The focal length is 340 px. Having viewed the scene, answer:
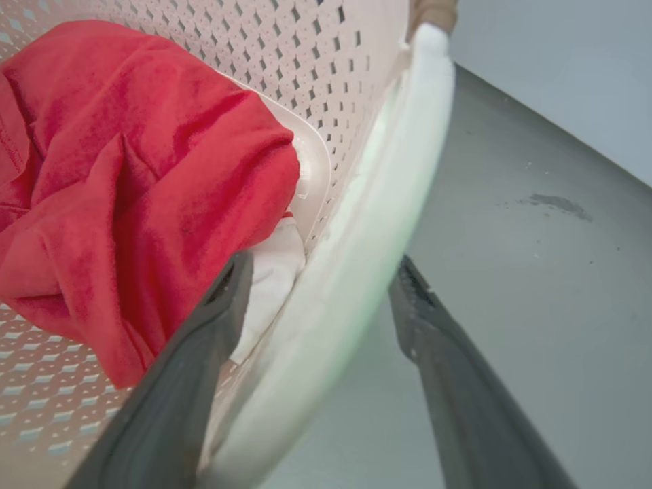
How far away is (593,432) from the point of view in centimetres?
29.9

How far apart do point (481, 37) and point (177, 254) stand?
0.997 feet

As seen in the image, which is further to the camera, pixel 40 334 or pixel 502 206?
pixel 502 206

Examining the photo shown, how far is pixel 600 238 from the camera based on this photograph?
0.327m

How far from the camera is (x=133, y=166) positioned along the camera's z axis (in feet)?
0.668

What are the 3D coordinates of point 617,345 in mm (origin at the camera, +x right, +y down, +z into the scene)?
(271, 94, 312)

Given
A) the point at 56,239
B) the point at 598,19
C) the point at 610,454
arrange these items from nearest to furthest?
the point at 56,239 → the point at 598,19 → the point at 610,454

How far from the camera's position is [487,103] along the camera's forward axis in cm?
34.1

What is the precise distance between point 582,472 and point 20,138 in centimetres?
51.8

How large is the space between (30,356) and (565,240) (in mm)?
432

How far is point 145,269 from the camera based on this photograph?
0.191 meters

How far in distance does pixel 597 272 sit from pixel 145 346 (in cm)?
38.7

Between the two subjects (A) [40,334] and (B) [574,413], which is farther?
(B) [574,413]

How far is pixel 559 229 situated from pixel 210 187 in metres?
0.321

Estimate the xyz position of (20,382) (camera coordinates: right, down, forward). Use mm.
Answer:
(-161, 73, 164)

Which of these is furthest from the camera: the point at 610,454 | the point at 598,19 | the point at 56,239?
the point at 610,454

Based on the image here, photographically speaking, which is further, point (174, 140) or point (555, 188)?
point (555, 188)

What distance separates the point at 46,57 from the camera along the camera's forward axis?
0.222 meters

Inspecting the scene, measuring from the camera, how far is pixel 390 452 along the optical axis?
0.284 m

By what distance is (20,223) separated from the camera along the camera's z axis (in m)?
0.193

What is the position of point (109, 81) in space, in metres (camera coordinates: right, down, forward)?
(-0.142, -0.107, 0.208)

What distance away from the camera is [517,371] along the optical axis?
30.3 cm

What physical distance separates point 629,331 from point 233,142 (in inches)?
15.31
